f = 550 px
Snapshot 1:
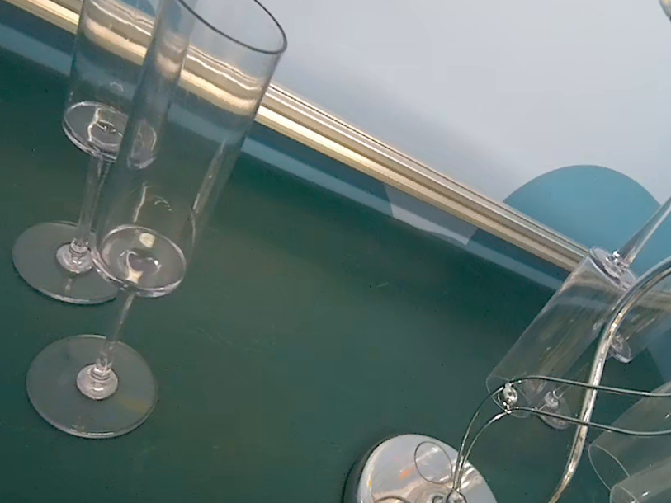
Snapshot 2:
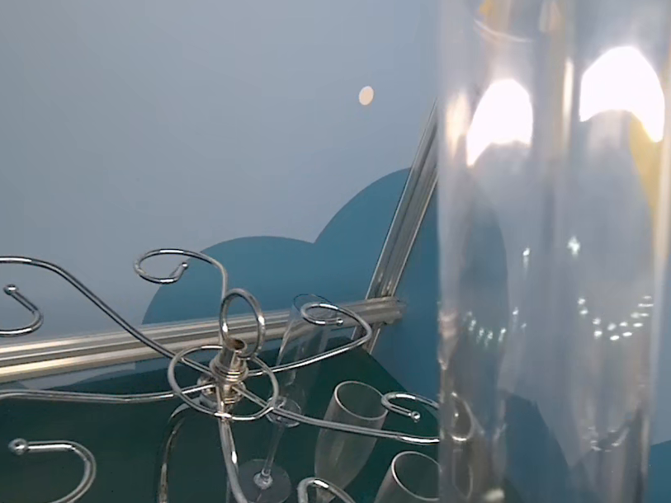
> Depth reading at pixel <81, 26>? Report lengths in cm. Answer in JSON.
{"answer_cm": 58}
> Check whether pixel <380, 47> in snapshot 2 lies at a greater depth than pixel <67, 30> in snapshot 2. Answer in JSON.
{"answer": true}
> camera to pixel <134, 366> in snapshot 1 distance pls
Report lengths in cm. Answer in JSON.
{"answer_cm": 38}
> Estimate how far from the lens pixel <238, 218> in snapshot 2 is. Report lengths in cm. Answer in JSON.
{"answer_cm": 78}
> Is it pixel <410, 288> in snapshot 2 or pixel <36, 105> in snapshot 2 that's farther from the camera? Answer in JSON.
{"answer": "pixel <410, 288> in snapshot 2"}
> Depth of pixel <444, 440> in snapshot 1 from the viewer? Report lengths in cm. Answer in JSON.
{"answer_cm": 47}
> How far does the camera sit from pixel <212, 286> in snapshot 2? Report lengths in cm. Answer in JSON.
{"answer_cm": 81}
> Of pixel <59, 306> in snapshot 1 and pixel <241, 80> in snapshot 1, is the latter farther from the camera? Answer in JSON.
{"answer": false}
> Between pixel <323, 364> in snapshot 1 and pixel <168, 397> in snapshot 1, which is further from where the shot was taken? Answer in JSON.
{"answer": "pixel <323, 364> in snapshot 1"}
